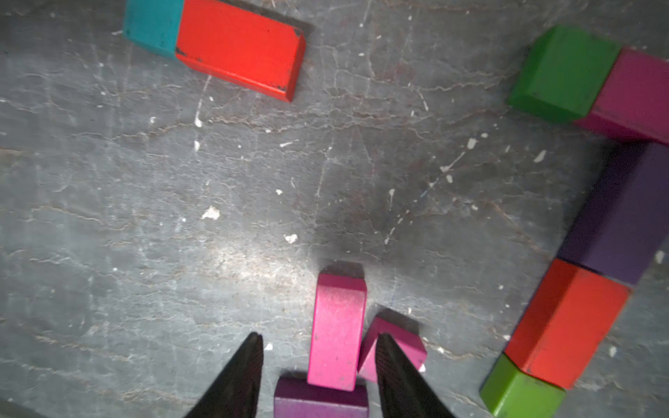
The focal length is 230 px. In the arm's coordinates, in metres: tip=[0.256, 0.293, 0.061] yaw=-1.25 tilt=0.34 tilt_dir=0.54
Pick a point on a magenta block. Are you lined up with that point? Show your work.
Magenta block: pixel (340, 292)
Going straight down, the gripper lands at: (329, 296)
Gap right in the picture ≈ 0.006 m
Gap up in the picture ≈ 0.002 m
Picture right, in the arm's axes = (cos(yaw), sin(yaw)) = (cos(-1.25), sin(-1.25)) = (0.315, -0.949)
Picture up, in the arm's axes = (-sin(yaw), cos(yaw)) = (0.949, 0.315)
Move = gap right × picture right + gap up × picture up = 0.006 × (0.315, -0.949) + 0.002 × (0.949, 0.315) = (0.004, -0.005) m
Target = tip + move = (0.256, 0.293) + (0.004, -0.005) = (0.260, 0.288) m
Length of the move = √(0.004² + (-0.005)²) = 0.006 m
Lined up (within 0.02 m)? 0.006 < 0.02, so yes
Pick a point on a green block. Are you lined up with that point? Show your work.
Green block: pixel (570, 60)
Going straight down, the gripper lands at: (329, 296)
Gap right in the picture ≈ 0.107 m
Gap up in the picture ≈ 0.111 m
Picture right, in the arm's axes = (cos(yaw), sin(yaw)) = (cos(-1.25), sin(-1.25)) = (0.315, -0.949)
Picture up, in the arm's axes = (-sin(yaw), cos(yaw)) = (0.949, 0.315)
Move = gap right × picture right + gap up × picture up = 0.107 × (0.315, -0.949) + 0.111 × (0.949, 0.315) = (0.139, -0.067) m
Target = tip + move = (0.256, 0.293) + (0.139, -0.067) = (0.395, 0.226) m
Length of the move = √(0.139² + (-0.067)²) = 0.154 m
Lined up (within 0.02 m)? 0.154 ≥ 0.02, so no
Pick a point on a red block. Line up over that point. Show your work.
Red block: pixel (577, 303)
Going straight down, the gripper lands at: (329, 296)
Gap right in the picture ≈ 0.129 m
Gap up in the picture ≈ 0.001 m
Picture right, in the arm's axes = (cos(yaw), sin(yaw)) = (cos(-1.25), sin(-1.25)) = (0.315, -0.949)
Picture up, in the arm's axes = (-sin(yaw), cos(yaw)) = (0.949, 0.315)
Move = gap right × picture right + gap up × picture up = 0.129 × (0.315, -0.949) + 0.001 × (0.949, 0.315) = (0.042, -0.122) m
Target = tip + move = (0.256, 0.293) + (0.042, -0.122) = (0.298, 0.171) m
Length of the move = √(0.042² + (-0.122)²) = 0.129 m
Lined up before moving (within 0.02 m)? 0.129 ≥ 0.02, so no
